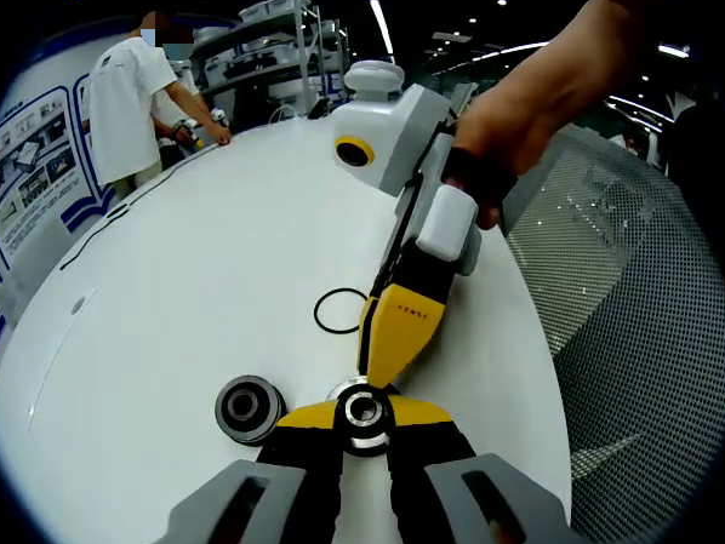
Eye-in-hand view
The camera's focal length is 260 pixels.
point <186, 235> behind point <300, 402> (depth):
17.3 cm
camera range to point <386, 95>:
13.4 cm
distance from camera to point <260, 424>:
11.0 cm
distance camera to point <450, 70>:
351.4 cm
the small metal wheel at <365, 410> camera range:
12.3 cm
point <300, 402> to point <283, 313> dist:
7.7 cm
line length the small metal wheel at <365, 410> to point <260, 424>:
5.8 cm
